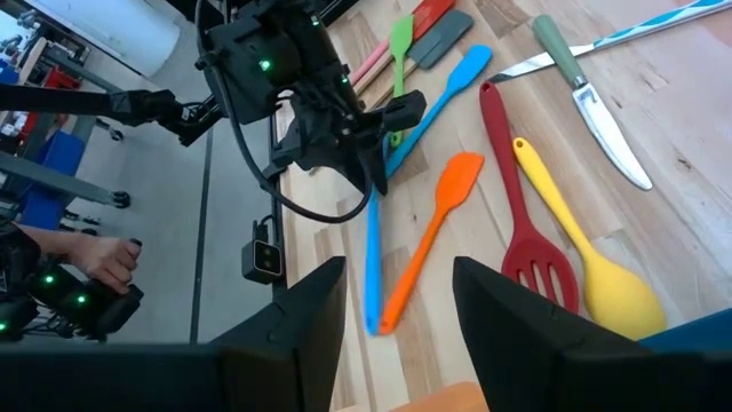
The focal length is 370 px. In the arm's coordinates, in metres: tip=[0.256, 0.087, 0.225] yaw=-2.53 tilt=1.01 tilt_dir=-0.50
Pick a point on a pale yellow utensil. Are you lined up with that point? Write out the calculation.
Pale yellow utensil: pixel (623, 304)
Going straight down, the gripper lands at: (562, 356)
Error right in the image ≈ 0.049 m
Error up in the image ≈ 0.030 m
Image right, in the arm's axes = (cos(yaw), sin(yaw)) = (cos(-2.53), sin(-2.53)) = (-0.819, -0.574)
Image up, in the arm's axes = (-sin(yaw), cos(yaw)) = (0.574, -0.819)
Move = error right × image right + error up × image up = 0.049 × (-0.819, -0.574) + 0.030 × (0.574, -0.819) = (-0.023, -0.053) m
Goal = tip + move = (0.256, 0.087) + (-0.023, -0.053) = (0.233, 0.034) m
Length of the move = √((-0.023)² + (-0.053)²) = 0.058 m
Lined up (within 0.02 m)? 0.058 ≥ 0.02, so no
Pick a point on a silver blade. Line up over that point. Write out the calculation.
Silver blade: pixel (596, 113)
Going straight down, the gripper lands at: (562, 356)
Error right in the image ≈ 0.077 m
Error up in the image ≈ 0.198 m
Image right, in the arm's axes = (cos(yaw), sin(yaw)) = (cos(-2.53), sin(-2.53)) = (-0.819, -0.574)
Image up, in the arm's axes = (-sin(yaw), cos(yaw)) = (0.574, -0.819)
Move = error right × image right + error up × image up = 0.077 × (-0.819, -0.574) + 0.198 × (0.574, -0.819) = (0.051, -0.206) m
Goal = tip + move = (0.256, 0.087) + (0.051, -0.206) = (0.307, -0.119) m
Length of the move = √(0.051² + (-0.206)²) = 0.212 m
Already lined up (within 0.02 m)? 0.212 ≥ 0.02, so no
